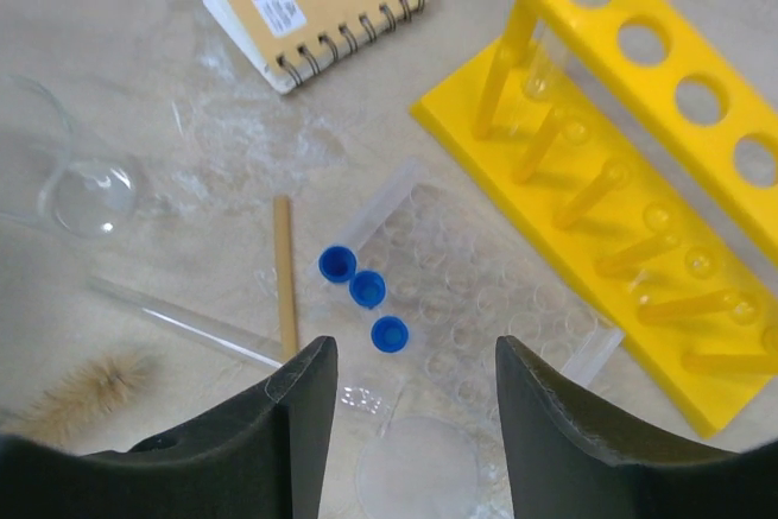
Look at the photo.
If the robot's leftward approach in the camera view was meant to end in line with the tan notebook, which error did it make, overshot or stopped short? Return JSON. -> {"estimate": "stopped short"}
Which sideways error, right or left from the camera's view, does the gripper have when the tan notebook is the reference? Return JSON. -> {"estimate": "right"}
